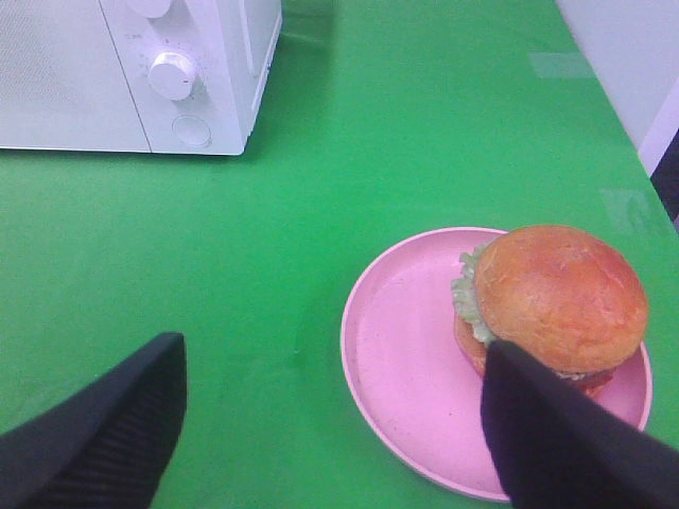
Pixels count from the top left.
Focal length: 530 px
Ignoring sideways offset, the burger at (558, 297) is ahead of the fingertips along the gripper's axis by 6.4 inches.
Ignoring sideways offset, the pink round plate at (408, 367) is ahead of the fingertips along the gripper's axis by 8.3 inches.
The left-right offset of the burger at (558, 297) with respect to the end effector is 5.0 inches right.
Aligning the TCP with the pink round plate at (408, 367) requires a shift to the right.
